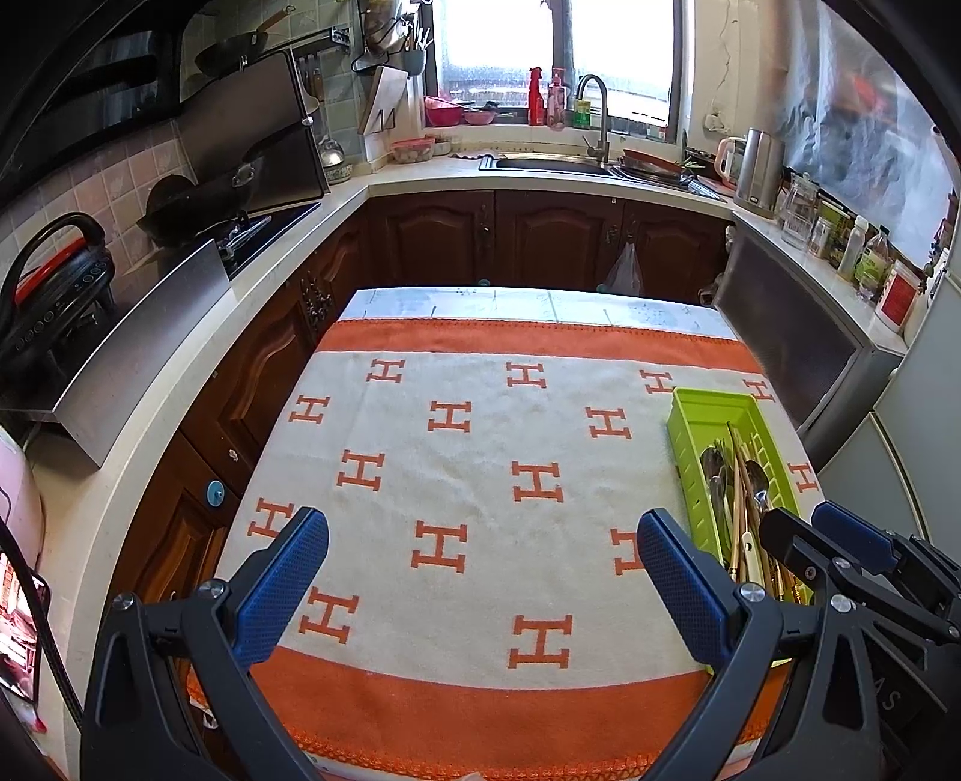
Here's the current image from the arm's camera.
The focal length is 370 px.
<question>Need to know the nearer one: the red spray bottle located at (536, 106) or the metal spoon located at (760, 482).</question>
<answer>the metal spoon</answer>
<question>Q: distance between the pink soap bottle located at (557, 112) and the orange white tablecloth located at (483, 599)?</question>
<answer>157.7 centimetres</answer>
